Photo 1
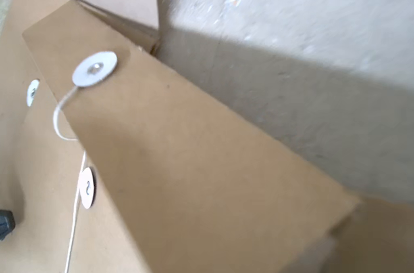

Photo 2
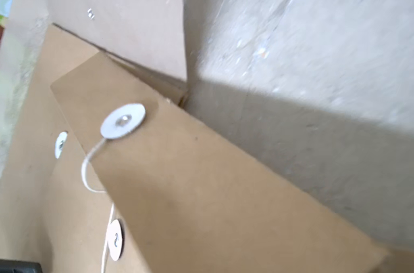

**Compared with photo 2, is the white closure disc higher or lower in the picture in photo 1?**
higher

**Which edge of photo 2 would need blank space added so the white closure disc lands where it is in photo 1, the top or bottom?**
bottom

